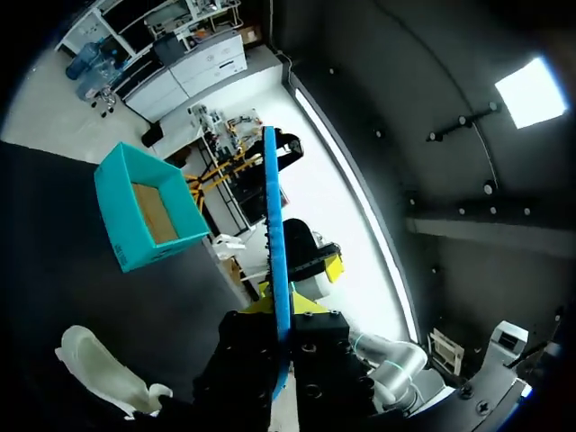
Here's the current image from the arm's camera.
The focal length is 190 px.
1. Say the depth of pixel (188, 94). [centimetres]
The distance from the camera to pixel (188, 94) is 227.5 cm.
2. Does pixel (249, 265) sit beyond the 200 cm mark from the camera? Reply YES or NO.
YES
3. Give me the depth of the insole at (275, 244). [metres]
The insole at (275, 244) is at a depth of 0.083 m.
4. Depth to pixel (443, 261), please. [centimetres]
Measured from the camera, pixel (443, 261) is 249.6 cm away.
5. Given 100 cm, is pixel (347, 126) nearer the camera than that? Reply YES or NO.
NO
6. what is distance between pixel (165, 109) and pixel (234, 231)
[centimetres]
Straight-line distance, pixel (165, 109) to pixel (234, 231): 247.2 cm.
